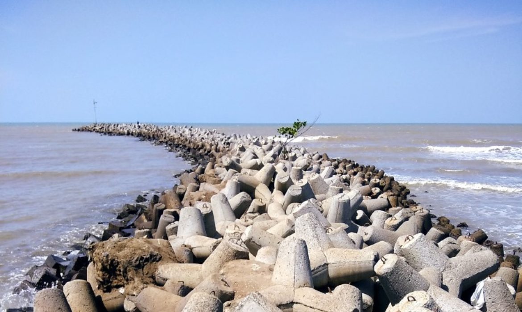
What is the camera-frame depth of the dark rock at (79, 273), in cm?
515.2
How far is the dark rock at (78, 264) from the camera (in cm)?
588.7
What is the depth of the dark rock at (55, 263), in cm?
615.2
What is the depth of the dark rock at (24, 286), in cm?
566.0
